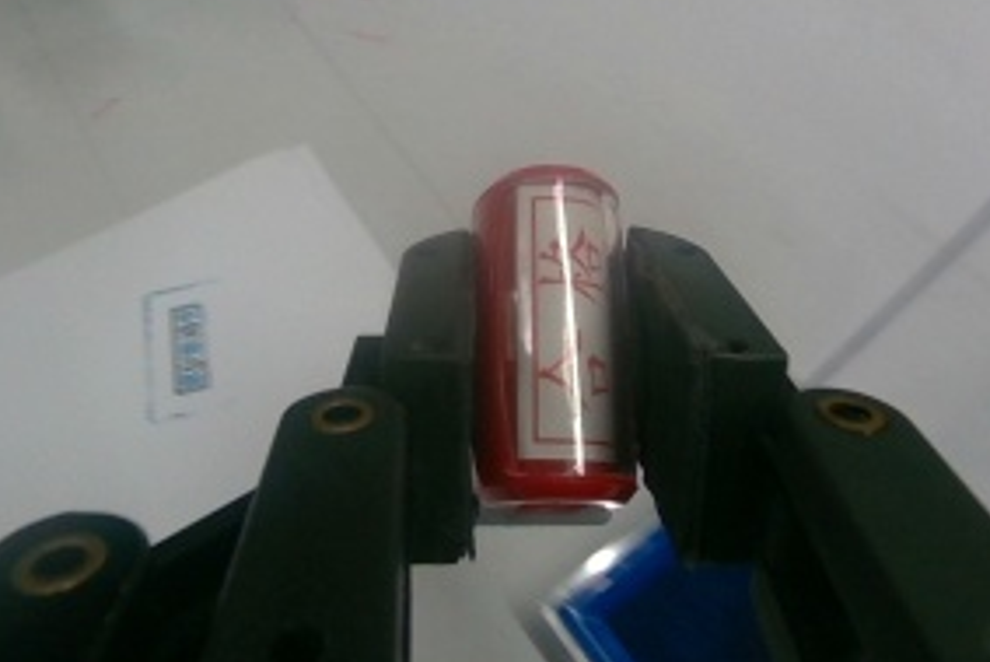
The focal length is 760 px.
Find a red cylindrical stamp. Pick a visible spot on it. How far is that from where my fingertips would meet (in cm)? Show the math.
Where the fingertips would meet: at (540, 310), depth ~ 11.2 cm
Red cylindrical stamp: at (557, 453), depth ~ 8.8 cm
Ahead = object depth - fingertip depth = 8.8 - 11.2 = -2.4 cm
Right of the fingertips ~ 0.0 cm
Down from the fingertips ~ 1.5 cm
Straight-line distance = sqrt(ahead**2 + right**2 + down**2) = sqrt((-2.4)**2 + 0.0**2 + 1.5**2) = 2.8 cm
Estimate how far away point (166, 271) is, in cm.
23.8
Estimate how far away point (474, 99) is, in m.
0.283
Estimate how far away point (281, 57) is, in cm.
29.5
